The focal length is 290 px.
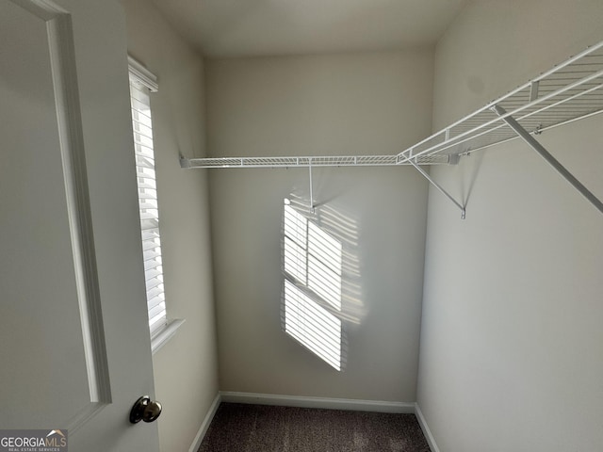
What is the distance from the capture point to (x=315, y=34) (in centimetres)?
164

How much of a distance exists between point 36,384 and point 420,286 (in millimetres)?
1992

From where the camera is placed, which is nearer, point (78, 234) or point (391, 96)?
point (78, 234)

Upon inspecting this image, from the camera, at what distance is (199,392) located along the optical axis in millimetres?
1896

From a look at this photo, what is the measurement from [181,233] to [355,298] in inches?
48.2

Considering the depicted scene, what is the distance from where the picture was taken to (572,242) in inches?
32.2

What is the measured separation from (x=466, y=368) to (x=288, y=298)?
3.73 ft

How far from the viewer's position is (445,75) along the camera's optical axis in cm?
166

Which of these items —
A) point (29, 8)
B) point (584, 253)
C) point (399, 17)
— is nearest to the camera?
point (29, 8)

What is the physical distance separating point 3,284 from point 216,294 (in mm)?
1767

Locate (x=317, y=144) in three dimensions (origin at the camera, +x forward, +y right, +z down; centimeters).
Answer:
(192, 11, -54)

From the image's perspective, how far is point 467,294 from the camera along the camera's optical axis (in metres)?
1.41

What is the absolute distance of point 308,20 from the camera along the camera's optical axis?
4.97 feet

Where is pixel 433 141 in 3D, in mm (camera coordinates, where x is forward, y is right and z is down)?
(1759, 806, -513)

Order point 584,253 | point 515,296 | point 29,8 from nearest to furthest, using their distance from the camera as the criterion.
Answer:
point 29,8 → point 584,253 → point 515,296

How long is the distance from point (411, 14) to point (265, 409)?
2.68 m

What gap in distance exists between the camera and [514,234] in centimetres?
106

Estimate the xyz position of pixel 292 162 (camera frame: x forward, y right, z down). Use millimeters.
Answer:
(1899, -59, -418)

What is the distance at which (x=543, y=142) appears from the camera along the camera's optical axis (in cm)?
91

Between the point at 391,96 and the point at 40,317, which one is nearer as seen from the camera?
the point at 40,317

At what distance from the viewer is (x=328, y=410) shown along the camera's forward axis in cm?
214

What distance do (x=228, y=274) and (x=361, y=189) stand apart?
112cm

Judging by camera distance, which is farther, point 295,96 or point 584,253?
point 295,96
